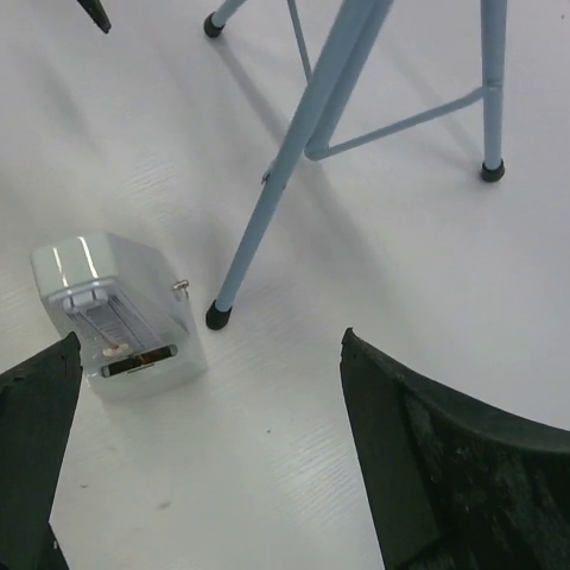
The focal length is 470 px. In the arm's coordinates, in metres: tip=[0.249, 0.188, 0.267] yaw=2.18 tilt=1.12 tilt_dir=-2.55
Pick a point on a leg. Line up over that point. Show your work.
Leg: pixel (491, 80)
Going straight down, the gripper lands at: (214, 385)
Gap right in the image: about 0.185 m
Gap up in the image: about 0.188 m
Image right, in the arm's axes = (cos(yaw), sin(yaw)) = (cos(2.18), sin(2.18)) = (-0.572, 0.820)
Image up, in the arm's axes = (-sin(yaw), cos(yaw)) = (-0.820, -0.572)
Move = gap right * image right + gap up * image up = 0.185 * (-0.572, 0.820) + 0.188 * (-0.820, -0.572) = (-0.260, 0.044) m
New position = tip + move = (0.249, 0.188) + (-0.260, 0.044) = (-0.011, 0.232) m
Length of the move = sqrt((-0.260)^2 + 0.044^2) = 0.264 m
Lined up already (within 0.02 m)? 0.264 >= 0.02, so no
